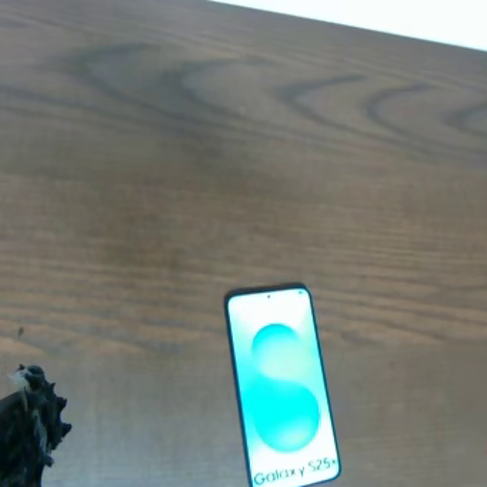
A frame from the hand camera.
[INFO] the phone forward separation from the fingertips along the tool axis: 0.235 metres
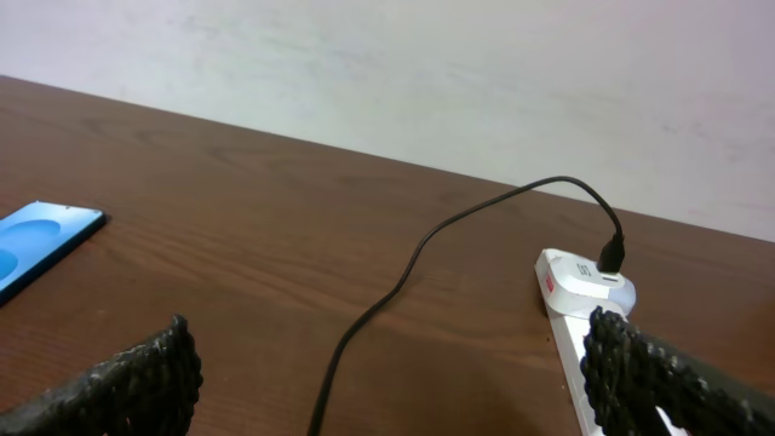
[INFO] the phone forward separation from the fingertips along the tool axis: 0.241 metres
